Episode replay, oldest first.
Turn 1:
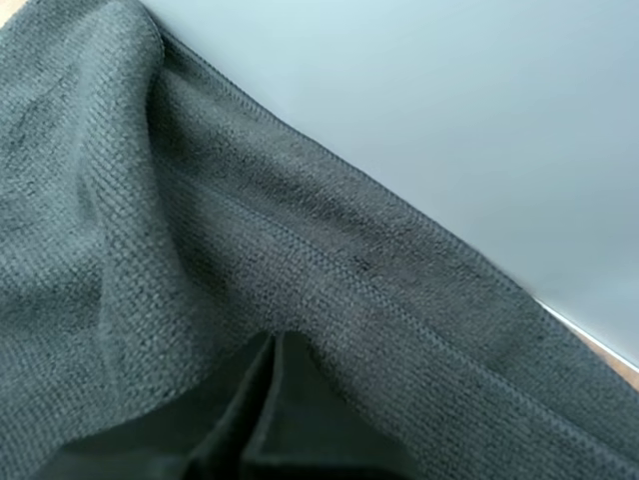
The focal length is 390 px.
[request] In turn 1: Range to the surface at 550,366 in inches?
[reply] Somewhere near 4.5 in.
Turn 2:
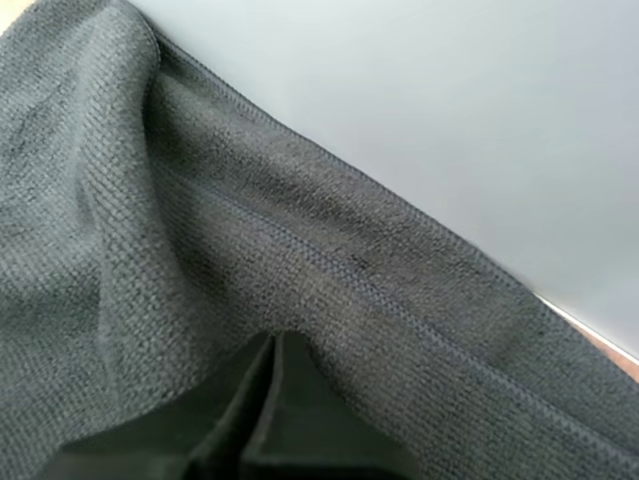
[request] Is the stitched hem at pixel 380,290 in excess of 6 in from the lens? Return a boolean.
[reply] false
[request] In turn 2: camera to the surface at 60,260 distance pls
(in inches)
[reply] Somewhere near 4.6 in.
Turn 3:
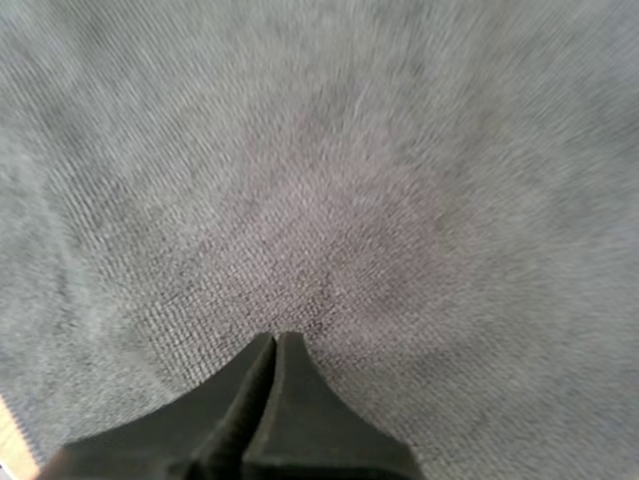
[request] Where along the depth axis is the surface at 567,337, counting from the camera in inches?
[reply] 4.7 in or so.
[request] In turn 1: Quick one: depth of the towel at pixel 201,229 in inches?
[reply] Close to 5.0 in.
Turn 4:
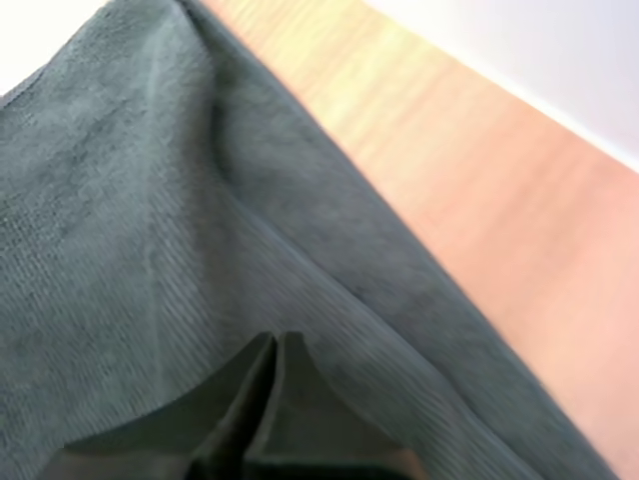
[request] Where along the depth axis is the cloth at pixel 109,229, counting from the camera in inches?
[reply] The depth is 6.3 in.
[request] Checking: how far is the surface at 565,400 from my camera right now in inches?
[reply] Maybe 4.9 in.
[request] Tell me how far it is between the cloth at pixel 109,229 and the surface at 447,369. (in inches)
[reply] Approximately 5.6 in.
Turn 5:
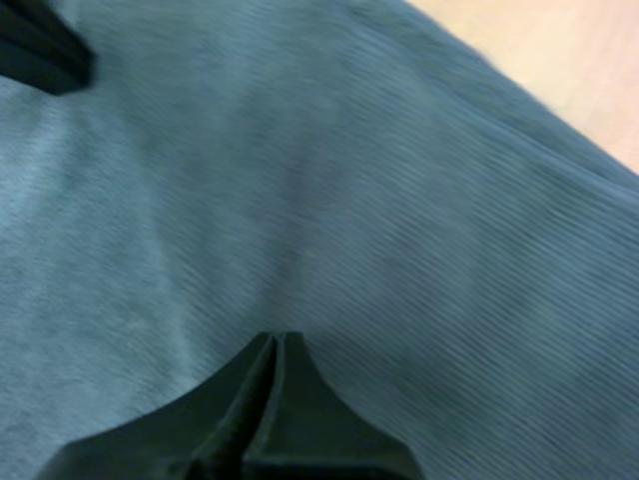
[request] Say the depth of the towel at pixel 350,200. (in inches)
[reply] It's about 5.3 in away.
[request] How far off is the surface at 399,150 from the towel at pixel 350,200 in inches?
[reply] It comes to 1.0 in.
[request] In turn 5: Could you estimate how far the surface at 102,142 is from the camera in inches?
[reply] Its depth is about 6.0 in.
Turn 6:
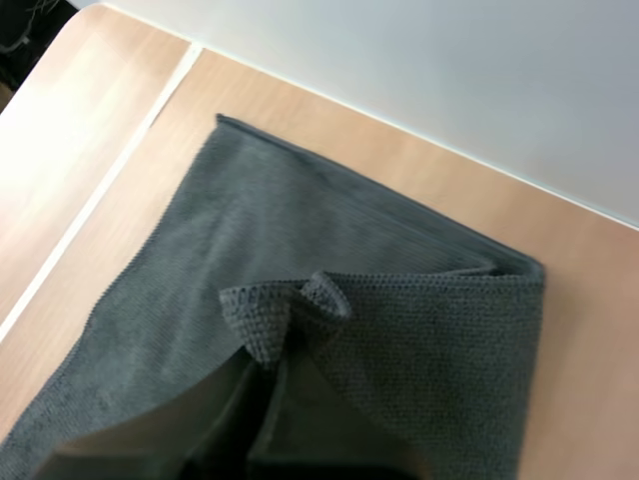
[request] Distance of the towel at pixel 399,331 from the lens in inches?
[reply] Looks like 6.0 in.
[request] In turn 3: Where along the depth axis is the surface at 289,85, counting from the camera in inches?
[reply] Roughly 5.1 in.
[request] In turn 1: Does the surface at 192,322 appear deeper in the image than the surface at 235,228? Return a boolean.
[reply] false
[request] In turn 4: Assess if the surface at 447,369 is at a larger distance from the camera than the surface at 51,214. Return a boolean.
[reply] false
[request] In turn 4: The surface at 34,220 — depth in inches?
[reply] Roughly 6.6 in.
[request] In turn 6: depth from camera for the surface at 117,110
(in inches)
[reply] Maybe 13.0 in.
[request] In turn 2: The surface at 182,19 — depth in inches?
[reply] It's 6.2 in away.
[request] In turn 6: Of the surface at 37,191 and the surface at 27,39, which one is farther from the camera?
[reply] The surface at 27,39 lies farther out.
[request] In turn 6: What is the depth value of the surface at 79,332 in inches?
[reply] 10.7 in or so.
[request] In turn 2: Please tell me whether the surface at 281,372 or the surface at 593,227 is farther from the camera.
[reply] The farther one is the surface at 593,227.
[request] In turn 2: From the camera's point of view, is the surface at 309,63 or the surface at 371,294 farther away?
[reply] The surface at 309,63 lies farther out.
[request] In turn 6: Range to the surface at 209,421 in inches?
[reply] 2.5 in.
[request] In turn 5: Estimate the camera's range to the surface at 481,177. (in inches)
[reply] I'd say 5.1 in.
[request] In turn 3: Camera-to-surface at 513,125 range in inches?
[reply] Its depth is about 4.7 in.
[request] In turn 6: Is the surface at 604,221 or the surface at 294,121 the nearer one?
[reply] It's the surface at 604,221.
